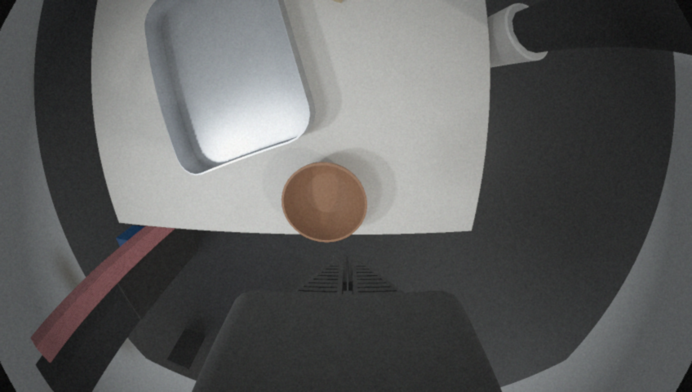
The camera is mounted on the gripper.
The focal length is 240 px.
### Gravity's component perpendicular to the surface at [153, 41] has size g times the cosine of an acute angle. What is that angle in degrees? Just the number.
90

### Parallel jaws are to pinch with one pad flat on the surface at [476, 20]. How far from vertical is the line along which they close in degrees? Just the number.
0

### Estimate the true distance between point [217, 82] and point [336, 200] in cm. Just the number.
24.5

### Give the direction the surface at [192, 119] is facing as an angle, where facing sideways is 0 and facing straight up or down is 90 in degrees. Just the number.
90

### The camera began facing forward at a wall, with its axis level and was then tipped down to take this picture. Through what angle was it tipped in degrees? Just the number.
67

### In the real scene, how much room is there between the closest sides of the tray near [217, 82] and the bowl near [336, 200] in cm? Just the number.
3.3

